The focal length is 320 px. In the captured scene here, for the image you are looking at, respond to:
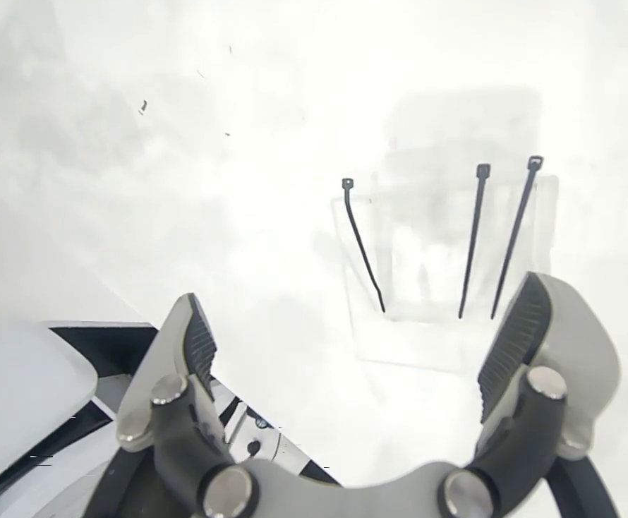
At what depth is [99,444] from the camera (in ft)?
1.24

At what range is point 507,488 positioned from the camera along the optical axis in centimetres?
5.3

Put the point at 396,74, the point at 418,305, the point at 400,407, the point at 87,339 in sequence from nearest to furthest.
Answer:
the point at 396,74
the point at 418,305
the point at 400,407
the point at 87,339

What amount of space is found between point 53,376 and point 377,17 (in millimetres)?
447

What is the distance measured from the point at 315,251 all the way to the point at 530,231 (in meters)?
0.13

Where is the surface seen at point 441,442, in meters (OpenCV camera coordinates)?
(0.093, 0.133, 0.210)

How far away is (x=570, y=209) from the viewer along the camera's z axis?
0.440 feet

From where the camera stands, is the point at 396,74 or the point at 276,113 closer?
the point at 396,74

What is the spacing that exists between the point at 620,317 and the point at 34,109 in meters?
0.46

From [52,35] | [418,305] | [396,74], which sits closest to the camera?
[396,74]

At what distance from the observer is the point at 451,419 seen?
20.1 cm

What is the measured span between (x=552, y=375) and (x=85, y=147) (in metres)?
0.36

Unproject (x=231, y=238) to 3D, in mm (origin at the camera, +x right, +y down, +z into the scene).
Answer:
(-60, -14, 251)

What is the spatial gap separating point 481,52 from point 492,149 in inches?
1.63

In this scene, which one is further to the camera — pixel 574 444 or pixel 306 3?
pixel 306 3

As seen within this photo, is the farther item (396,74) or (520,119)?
(396,74)

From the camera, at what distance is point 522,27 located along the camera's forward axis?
126 millimetres

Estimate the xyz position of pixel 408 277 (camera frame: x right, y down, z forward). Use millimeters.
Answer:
(59, 12, 186)

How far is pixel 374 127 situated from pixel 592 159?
0.335ft

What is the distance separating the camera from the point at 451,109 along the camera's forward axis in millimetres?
148

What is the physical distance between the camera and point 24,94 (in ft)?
1.03

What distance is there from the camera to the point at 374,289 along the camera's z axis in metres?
0.20

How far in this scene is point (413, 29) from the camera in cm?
14.7
